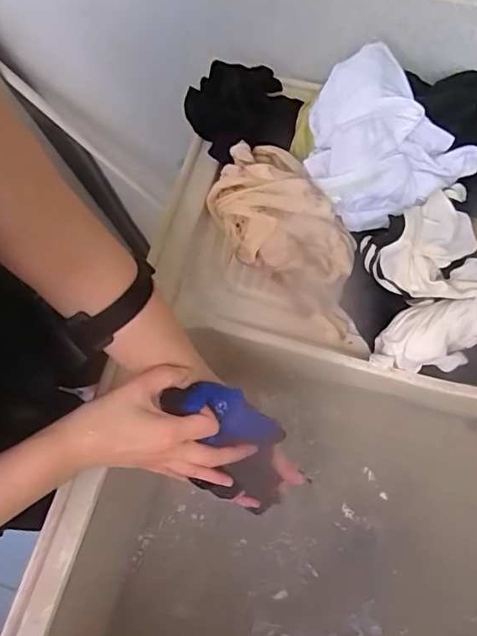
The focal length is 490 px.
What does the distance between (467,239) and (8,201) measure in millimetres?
454

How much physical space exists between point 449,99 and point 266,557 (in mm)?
591

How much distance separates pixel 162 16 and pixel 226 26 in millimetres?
93

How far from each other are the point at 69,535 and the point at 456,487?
1.633 ft

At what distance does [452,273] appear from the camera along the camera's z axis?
0.57 m

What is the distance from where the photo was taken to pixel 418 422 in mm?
675

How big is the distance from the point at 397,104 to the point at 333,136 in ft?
0.26

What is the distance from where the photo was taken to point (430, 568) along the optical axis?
0.64 m

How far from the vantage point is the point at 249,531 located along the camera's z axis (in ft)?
2.04

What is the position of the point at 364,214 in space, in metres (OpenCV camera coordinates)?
(0.166, -0.123, 0.613)

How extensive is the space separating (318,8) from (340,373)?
437 mm

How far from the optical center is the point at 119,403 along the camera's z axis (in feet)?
1.46

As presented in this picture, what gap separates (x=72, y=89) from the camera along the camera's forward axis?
970 millimetres

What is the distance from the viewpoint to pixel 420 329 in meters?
0.57

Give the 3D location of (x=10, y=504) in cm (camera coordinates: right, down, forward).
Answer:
(-16.6, 14.9, 41.8)

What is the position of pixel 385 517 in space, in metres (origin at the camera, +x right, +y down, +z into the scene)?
(0.230, 0.310, 0.694)

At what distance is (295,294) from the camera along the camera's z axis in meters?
0.66

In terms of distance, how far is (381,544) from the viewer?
68.1 cm
